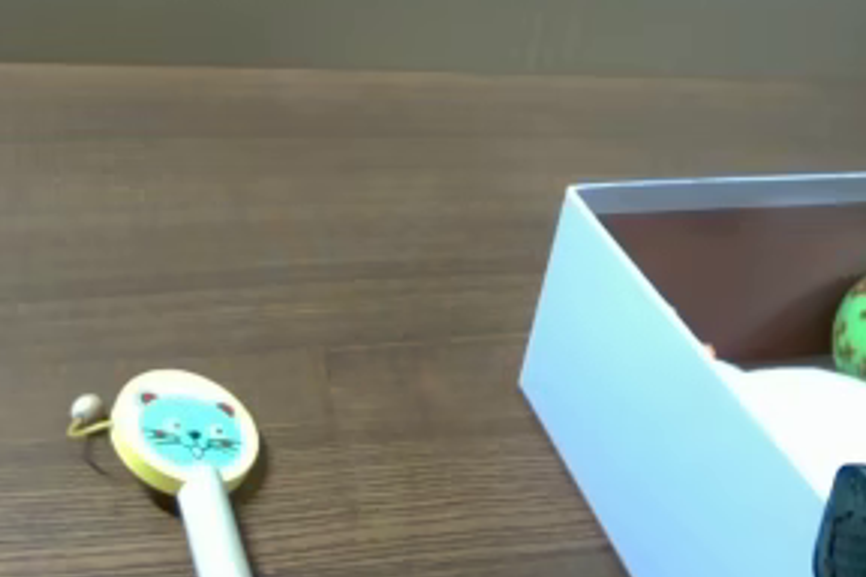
The yellow disc appears at a camera distance of 32.3 cm.
The physical width of the yellow disc comes out to 5.0 cm.
